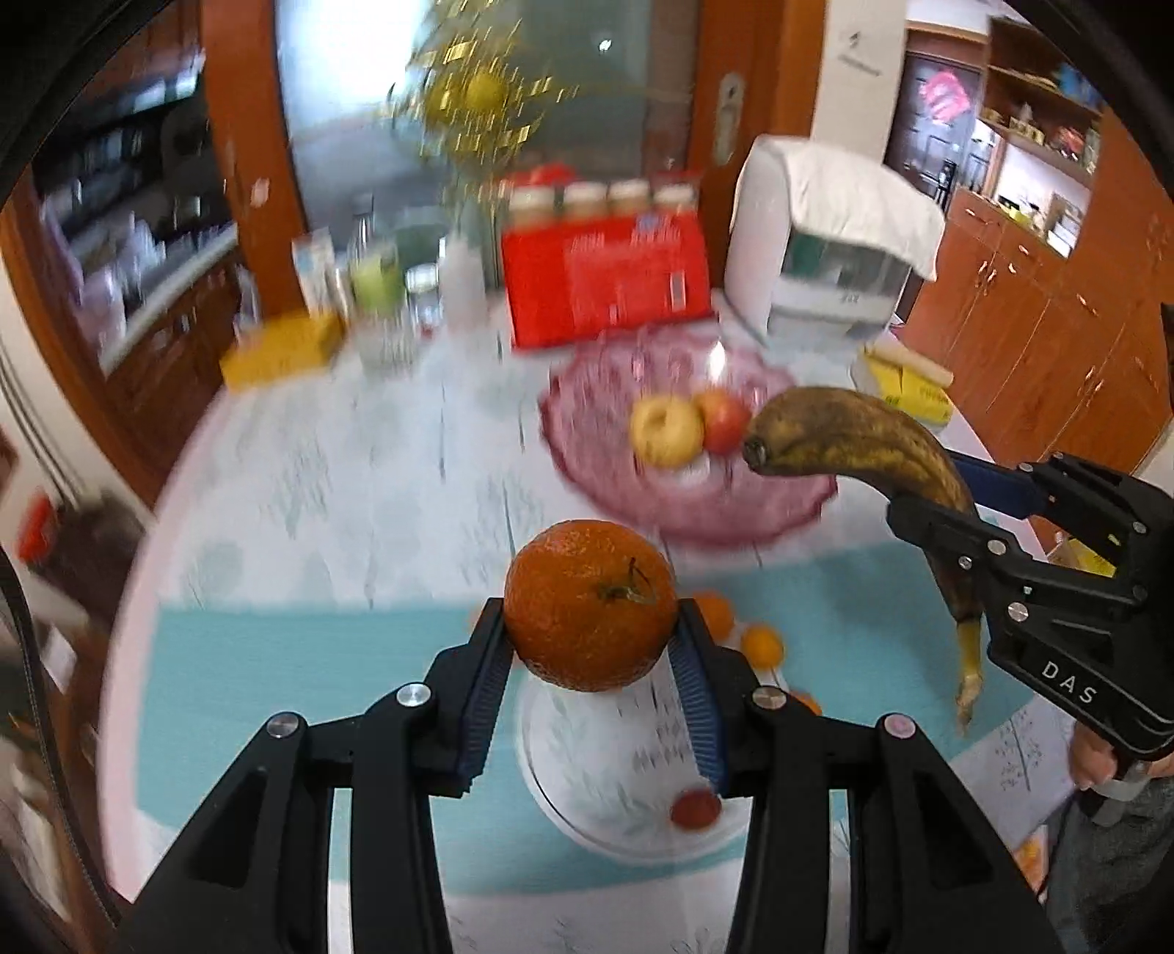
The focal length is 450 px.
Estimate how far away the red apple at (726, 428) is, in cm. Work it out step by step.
Physical size ≈ 6.6 cm
Edges: (718, 387), (732, 454)
Size in the image = √((732 − 718)² + (454 − 387)²) = 68 px
Distance = focal length × physical size ÷ size in the image = 450 × 6.6 ÷ 68 = 43.7 cm
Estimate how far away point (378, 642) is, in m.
0.32
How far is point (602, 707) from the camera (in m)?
0.30
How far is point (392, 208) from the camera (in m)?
0.54
